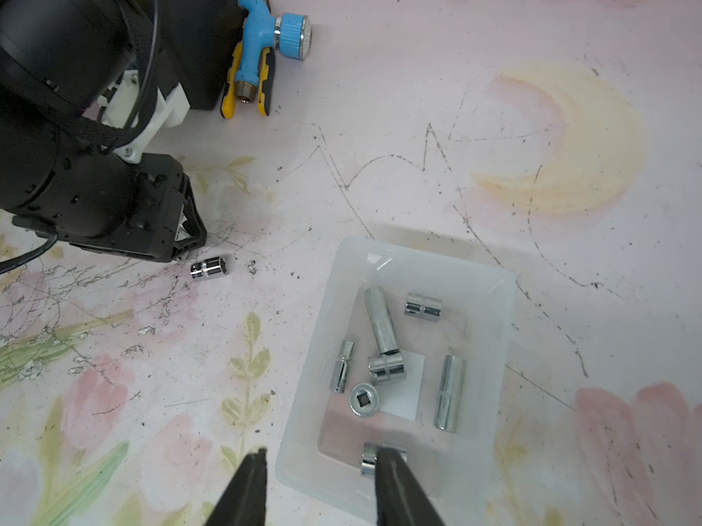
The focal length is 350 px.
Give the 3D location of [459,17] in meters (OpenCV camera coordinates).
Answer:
(0.114, -0.245, 0.393)

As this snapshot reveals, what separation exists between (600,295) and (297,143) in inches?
11.36

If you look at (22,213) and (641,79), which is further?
(641,79)

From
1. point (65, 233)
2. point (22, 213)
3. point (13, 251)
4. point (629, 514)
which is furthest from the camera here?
point (13, 251)

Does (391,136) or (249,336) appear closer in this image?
(249,336)

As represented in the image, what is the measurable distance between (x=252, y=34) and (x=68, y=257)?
291 mm

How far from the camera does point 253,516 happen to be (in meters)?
0.075

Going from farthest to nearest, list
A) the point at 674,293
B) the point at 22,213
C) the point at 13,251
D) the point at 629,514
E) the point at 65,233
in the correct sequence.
the point at 13,251 > the point at 674,293 > the point at 629,514 > the point at 65,233 > the point at 22,213

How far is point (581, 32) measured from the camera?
370mm

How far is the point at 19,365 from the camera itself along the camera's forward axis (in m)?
0.299

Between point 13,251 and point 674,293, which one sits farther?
point 13,251

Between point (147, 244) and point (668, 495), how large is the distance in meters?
0.367

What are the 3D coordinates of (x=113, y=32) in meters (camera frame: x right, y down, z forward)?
(-0.109, -0.098, 0.150)

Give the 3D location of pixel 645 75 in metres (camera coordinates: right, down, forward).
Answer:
(0.262, -0.157, 0.346)

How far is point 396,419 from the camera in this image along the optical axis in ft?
0.856

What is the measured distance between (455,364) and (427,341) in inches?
1.09

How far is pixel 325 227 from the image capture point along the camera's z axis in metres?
0.322

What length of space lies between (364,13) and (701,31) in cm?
31.6

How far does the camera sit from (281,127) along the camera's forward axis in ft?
1.197

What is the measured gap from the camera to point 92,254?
333 mm

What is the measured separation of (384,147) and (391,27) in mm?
149

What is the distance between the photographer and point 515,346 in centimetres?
27.5

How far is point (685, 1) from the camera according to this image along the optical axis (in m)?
0.370
